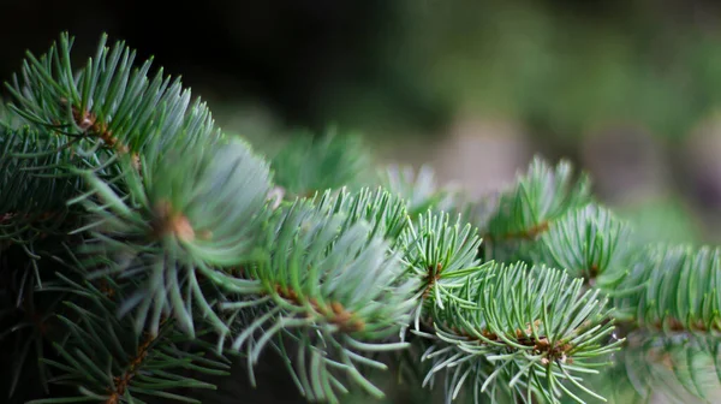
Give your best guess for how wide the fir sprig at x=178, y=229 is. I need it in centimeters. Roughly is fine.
4 centimeters.

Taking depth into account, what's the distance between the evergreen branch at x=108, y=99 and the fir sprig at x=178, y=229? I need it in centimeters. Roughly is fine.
5 centimeters.

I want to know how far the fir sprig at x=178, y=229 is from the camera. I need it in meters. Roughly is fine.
0.18 meters.

